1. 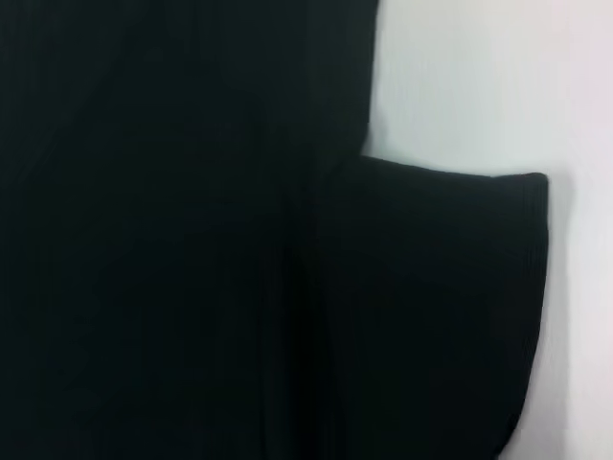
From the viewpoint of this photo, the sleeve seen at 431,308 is 0.214 m away.
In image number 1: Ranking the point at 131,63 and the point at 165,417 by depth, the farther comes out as the point at 131,63.
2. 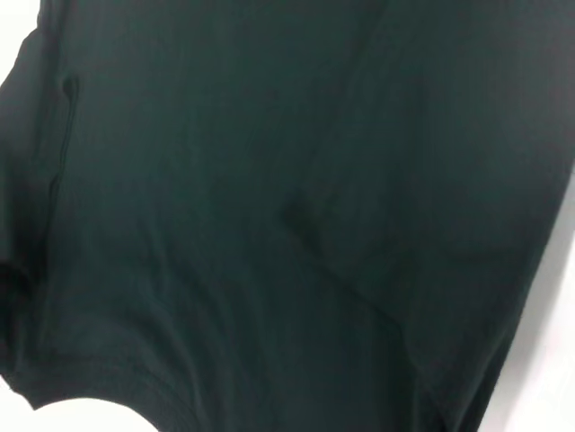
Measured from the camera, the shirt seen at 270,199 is 0.321 m away.
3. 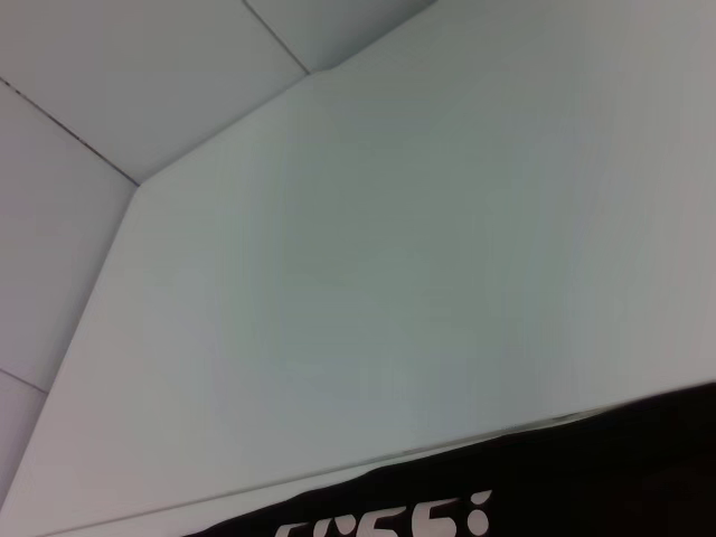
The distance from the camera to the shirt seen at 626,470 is 0.352 m.
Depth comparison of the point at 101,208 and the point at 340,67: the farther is the point at 101,208.
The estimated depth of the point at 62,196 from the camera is 1.010 m.
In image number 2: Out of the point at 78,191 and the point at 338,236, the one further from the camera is the point at 78,191.
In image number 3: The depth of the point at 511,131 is 0.574 m.
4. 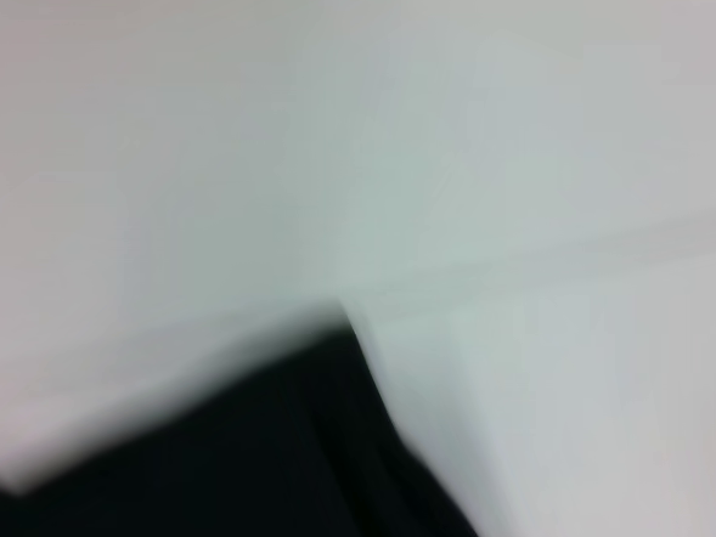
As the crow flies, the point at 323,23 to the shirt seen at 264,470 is 0.258 m.
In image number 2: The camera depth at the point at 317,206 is 0.305 m.
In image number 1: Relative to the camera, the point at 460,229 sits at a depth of 0.217 m.
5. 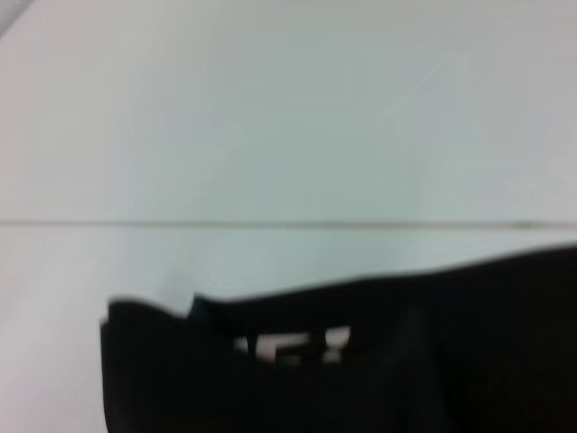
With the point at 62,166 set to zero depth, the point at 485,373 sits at -0.269 m.
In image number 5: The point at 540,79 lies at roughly 0.375 m from the camera.
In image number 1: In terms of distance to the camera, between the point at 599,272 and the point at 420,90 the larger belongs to the point at 420,90.
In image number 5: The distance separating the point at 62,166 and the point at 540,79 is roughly 0.406 m.
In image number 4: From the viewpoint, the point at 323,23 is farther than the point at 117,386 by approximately 0.084 m.
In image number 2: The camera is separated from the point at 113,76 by 0.425 m.
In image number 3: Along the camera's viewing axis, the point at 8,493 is 0.811 m out.
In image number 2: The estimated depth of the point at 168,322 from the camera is 0.366 m.
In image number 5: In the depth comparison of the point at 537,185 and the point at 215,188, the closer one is the point at 537,185.
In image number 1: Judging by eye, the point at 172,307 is 0.278 m from the camera.
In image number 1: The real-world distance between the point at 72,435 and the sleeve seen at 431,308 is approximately 0.191 m.
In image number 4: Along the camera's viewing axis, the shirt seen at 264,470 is 0.299 m out.
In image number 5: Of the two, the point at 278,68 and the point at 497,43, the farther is the point at 278,68.
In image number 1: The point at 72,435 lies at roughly 0.287 m from the camera.
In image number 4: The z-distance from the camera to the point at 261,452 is 0.304 m.
